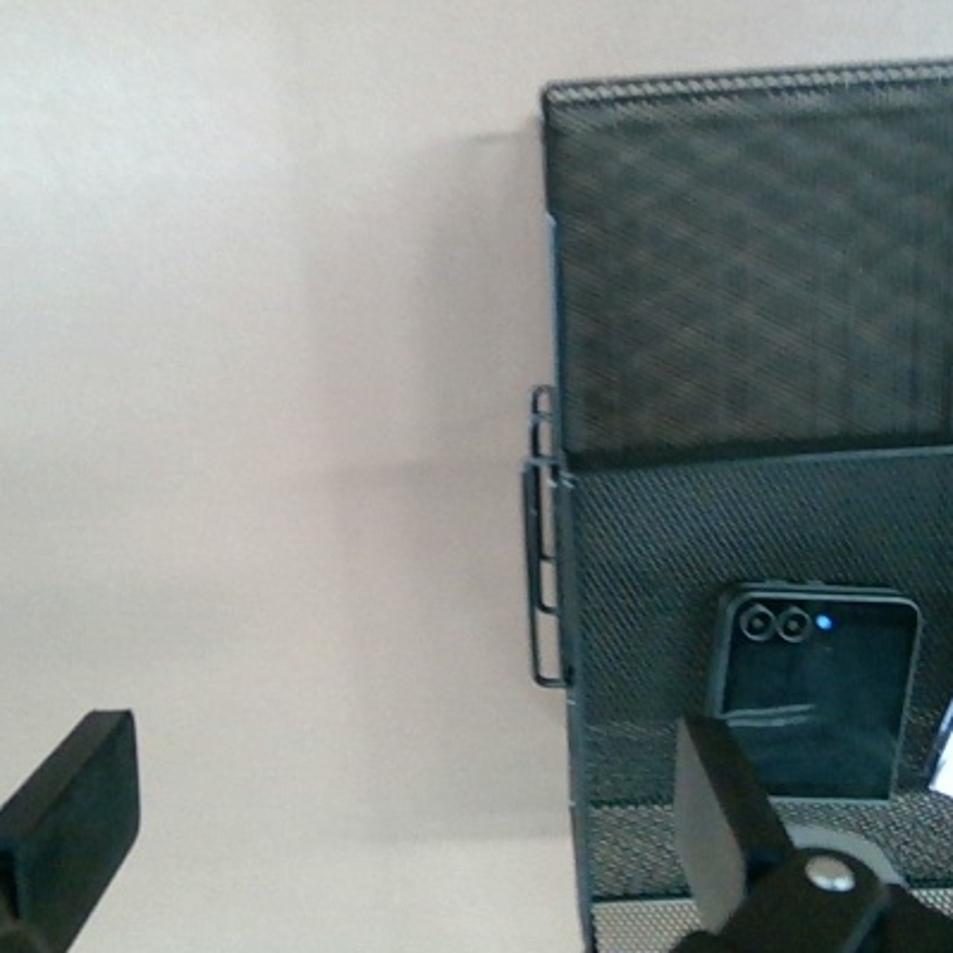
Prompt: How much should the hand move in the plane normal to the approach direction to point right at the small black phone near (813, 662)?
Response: right: 14.8 cm, down: 6.7 cm

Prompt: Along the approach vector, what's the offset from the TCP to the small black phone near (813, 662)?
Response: 19.8 cm

